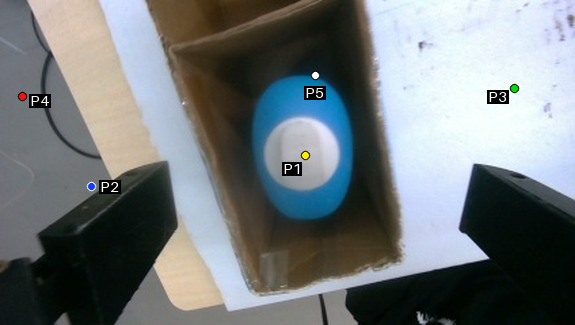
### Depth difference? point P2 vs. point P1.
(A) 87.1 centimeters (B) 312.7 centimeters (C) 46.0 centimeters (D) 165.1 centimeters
A

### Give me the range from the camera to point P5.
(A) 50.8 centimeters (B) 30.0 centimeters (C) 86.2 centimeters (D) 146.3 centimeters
B

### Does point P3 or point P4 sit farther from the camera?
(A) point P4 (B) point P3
A

